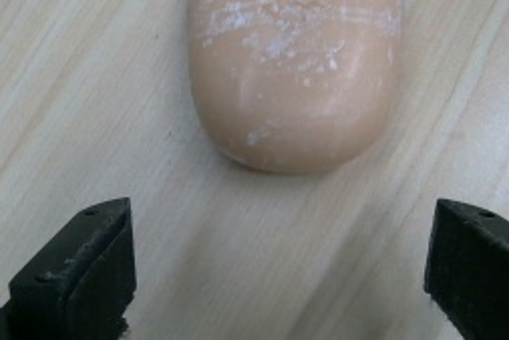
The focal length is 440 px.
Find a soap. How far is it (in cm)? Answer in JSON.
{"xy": [294, 65], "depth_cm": 10.6}
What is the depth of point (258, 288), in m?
0.124
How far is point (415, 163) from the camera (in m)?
0.127
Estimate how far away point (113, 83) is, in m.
0.137
